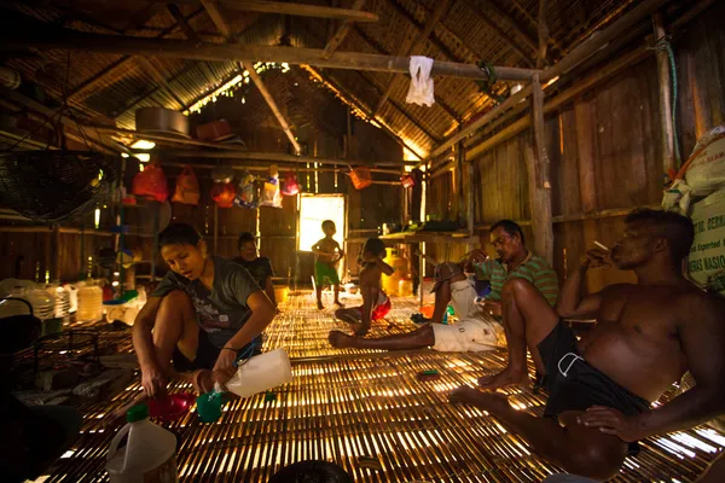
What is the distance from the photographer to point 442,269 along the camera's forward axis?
3947 mm

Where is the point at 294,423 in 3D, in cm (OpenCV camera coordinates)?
(-44, 118, 207)

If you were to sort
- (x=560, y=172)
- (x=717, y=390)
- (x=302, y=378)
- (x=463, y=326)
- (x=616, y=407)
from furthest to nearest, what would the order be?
1. (x=560, y=172)
2. (x=463, y=326)
3. (x=302, y=378)
4. (x=616, y=407)
5. (x=717, y=390)

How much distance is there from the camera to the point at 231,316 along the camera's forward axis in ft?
8.39

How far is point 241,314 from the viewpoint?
2.58 m

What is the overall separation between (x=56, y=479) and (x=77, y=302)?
4953 millimetres

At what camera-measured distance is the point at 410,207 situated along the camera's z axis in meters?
9.21

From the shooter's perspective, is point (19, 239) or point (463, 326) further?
point (19, 239)

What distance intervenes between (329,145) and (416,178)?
2828mm

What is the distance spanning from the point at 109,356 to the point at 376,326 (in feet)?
10.4

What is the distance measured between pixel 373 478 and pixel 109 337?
14.1ft

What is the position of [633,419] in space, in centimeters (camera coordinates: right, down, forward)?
(125, 82, 148)

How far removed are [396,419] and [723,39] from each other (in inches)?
139

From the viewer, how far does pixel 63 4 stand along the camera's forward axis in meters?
3.56

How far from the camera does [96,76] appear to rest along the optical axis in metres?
5.39

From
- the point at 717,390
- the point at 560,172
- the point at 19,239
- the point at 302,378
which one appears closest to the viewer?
the point at 717,390

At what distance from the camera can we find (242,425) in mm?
2041

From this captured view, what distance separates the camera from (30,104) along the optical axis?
4551 millimetres

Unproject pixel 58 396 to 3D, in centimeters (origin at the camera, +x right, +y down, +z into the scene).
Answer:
(-227, 116, 238)

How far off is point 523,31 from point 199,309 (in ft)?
16.3

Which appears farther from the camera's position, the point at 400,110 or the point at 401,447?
the point at 400,110

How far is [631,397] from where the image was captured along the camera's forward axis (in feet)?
5.58
